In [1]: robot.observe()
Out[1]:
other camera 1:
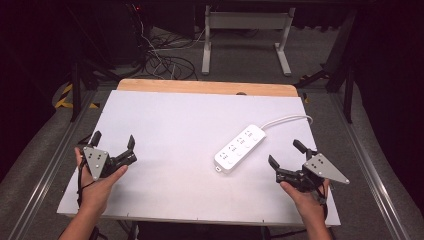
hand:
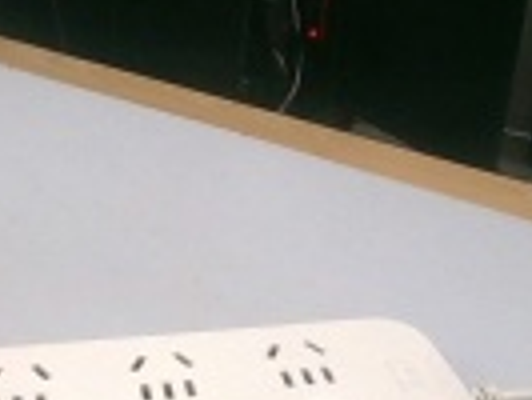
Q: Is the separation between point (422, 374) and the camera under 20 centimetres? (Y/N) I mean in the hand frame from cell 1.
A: N
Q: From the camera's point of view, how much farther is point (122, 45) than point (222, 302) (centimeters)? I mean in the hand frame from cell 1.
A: 148.4 centimetres
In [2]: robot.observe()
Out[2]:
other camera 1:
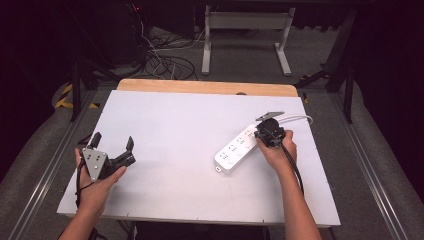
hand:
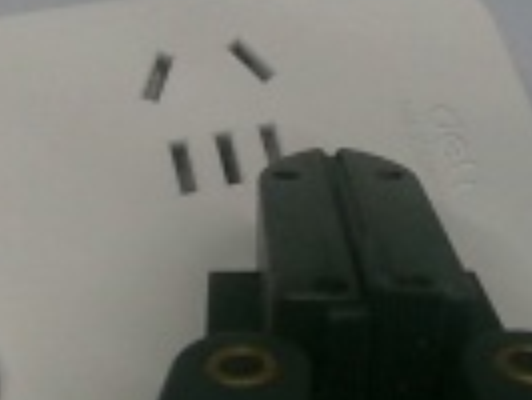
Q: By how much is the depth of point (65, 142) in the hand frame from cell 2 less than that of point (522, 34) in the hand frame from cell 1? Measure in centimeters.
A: 201.7 centimetres
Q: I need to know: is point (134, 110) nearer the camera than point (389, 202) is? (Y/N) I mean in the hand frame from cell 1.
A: N
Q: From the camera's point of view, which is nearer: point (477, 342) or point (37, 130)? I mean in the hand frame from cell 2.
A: point (477, 342)
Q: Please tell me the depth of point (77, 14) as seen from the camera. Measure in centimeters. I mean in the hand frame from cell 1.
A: 177.8 centimetres
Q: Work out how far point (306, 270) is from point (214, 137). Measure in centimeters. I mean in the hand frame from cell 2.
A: 5.4 centimetres
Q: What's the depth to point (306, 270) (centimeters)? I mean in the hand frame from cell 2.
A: 8.1 centimetres
